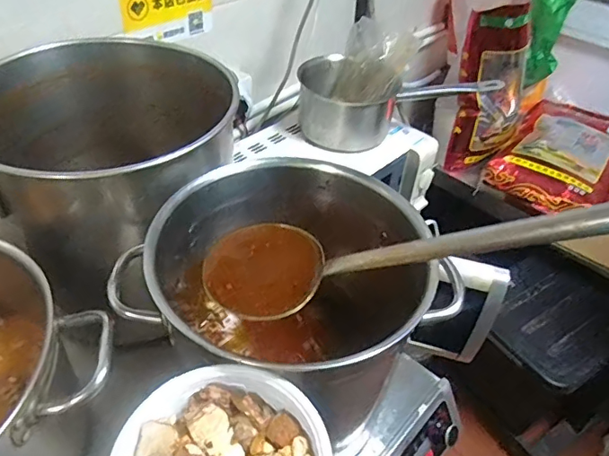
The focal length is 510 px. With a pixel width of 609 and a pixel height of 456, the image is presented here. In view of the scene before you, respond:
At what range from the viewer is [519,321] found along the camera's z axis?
1.666m

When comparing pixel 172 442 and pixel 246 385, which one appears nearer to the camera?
pixel 172 442

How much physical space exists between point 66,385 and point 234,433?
36.5 cm

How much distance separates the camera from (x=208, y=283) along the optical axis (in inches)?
18.99

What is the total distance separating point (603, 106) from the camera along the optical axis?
6.698 feet

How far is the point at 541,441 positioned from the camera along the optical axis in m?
1.635

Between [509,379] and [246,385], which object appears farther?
[509,379]

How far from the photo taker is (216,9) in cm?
106.5

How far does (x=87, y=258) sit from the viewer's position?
0.689 metres

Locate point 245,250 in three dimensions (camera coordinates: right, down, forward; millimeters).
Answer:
(-60, 23, 516)

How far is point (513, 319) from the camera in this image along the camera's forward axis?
65.95 inches

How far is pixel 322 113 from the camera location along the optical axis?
101.4cm

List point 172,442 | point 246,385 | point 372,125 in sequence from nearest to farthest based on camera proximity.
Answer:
1. point 172,442
2. point 246,385
3. point 372,125

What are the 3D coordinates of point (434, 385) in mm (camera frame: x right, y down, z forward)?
(194, 235, 760)

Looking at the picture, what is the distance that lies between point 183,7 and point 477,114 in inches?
41.39

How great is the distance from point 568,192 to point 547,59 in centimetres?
47.2

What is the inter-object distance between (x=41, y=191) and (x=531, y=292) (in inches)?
59.01

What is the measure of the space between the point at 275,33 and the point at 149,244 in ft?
2.653

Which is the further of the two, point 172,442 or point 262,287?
point 262,287

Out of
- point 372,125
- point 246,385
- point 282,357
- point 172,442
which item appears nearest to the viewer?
point 172,442

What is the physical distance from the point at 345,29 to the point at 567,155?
89.5cm

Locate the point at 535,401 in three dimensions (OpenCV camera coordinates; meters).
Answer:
(0.756, 0.568, 1.664)

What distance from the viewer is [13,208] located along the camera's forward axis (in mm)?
623
